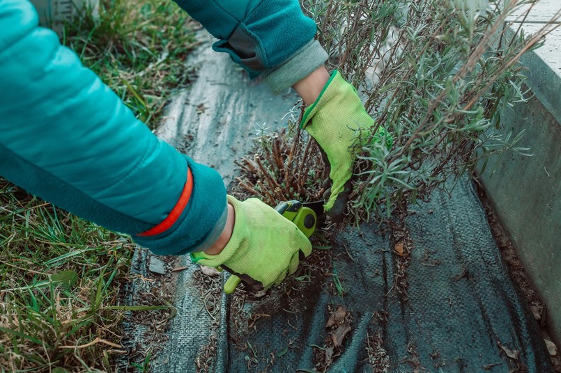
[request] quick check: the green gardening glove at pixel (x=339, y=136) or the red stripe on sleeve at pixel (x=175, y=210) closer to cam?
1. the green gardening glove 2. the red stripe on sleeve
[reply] 2.
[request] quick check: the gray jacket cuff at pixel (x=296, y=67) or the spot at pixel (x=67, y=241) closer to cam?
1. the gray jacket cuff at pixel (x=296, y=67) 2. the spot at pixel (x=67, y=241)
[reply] 1.
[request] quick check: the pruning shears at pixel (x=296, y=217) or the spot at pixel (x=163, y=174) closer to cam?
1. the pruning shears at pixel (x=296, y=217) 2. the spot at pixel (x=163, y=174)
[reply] 2.
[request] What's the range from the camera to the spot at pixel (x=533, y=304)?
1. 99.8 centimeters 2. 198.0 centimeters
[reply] 1.
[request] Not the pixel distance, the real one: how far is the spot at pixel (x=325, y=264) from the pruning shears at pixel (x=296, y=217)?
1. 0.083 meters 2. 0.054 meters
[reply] 1.
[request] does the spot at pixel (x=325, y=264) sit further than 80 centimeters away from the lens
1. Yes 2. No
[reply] 1.
